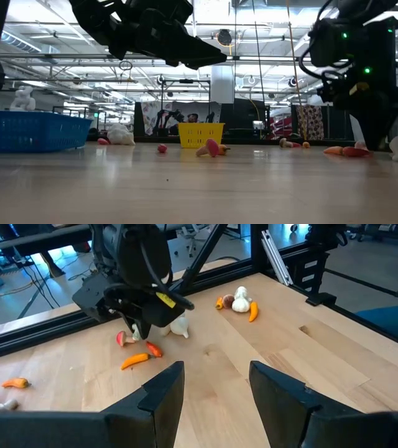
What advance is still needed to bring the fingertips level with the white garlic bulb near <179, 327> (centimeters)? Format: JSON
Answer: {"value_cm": 26.7}
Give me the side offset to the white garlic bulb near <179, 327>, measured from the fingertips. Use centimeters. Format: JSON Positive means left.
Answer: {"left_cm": 5.1}
